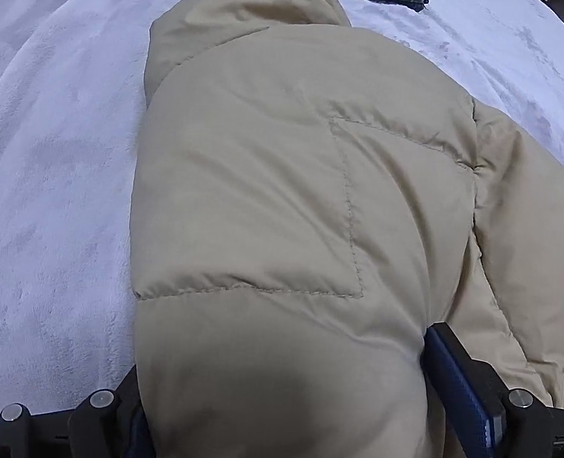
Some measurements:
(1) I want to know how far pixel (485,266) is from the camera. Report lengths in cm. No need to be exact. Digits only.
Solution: 11
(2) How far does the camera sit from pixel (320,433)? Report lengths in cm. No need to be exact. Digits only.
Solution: 7
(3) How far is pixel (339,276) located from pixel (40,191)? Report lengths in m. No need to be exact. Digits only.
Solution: 0.17
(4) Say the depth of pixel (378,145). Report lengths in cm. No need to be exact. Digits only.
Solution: 10
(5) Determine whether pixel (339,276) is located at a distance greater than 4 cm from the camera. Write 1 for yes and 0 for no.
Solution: 1
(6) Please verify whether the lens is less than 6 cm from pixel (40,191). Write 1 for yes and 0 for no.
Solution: 0
